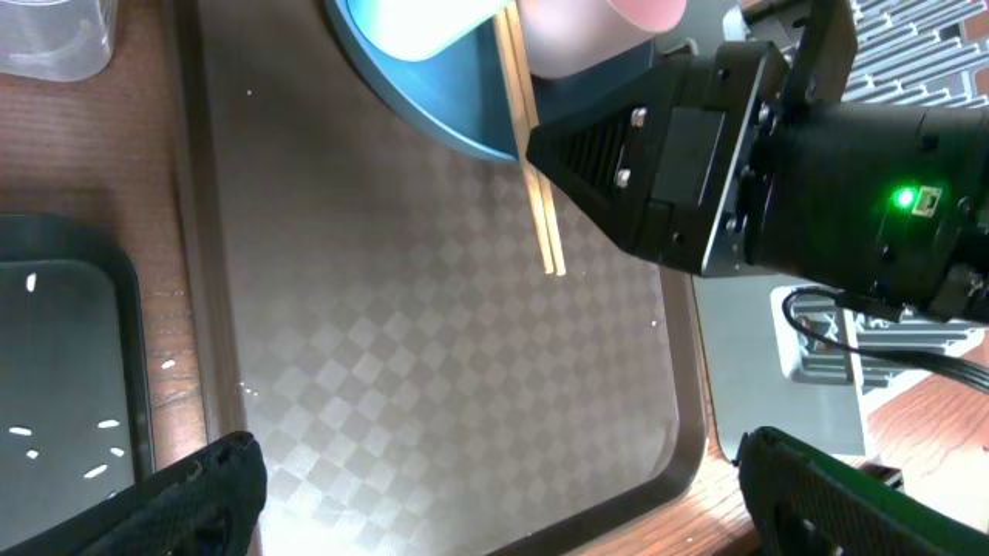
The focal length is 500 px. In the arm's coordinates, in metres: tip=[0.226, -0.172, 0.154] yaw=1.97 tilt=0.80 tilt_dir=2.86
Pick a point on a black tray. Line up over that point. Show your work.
Black tray: at (73, 371)
Spot straight below the gripper: (306, 389)
Error right in the image ~ -0.084 m
Error up in the image ~ 0.009 m
Image right, in the arm's axes = (cos(yaw), sin(yaw)) = (cos(1.97), sin(1.97)) = (-0.389, 0.921)
Image up, in the arm's axes = (-sin(yaw), cos(yaw)) = (-0.921, -0.389)
Move = error right * image right + error up * image up = -0.084 * (-0.389, 0.921) + 0.009 * (-0.921, -0.389) = (0.024, -0.081) m
Target = tip + move = (0.226, -0.172) + (0.024, -0.081) = (0.250, -0.253) m
Length of the move = sqrt(0.024**2 + (-0.081)**2) = 0.084 m
Lined up to begin with (within 0.02 m)? 0.084 >= 0.02, so no
